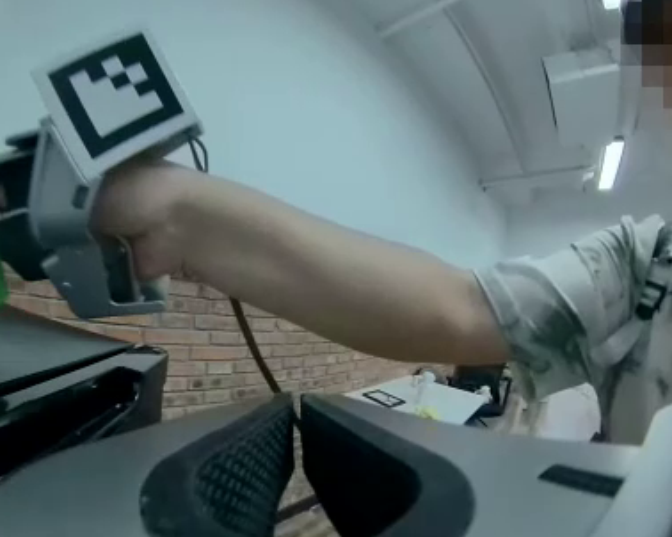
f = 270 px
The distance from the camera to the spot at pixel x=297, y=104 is 1.053 m.
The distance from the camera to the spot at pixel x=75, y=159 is 0.081 m.
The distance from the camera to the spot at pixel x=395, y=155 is 1.636 m.
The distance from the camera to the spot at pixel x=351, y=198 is 1.324 m.
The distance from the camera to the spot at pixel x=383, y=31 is 1.454 m.
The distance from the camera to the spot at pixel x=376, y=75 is 1.489 m.
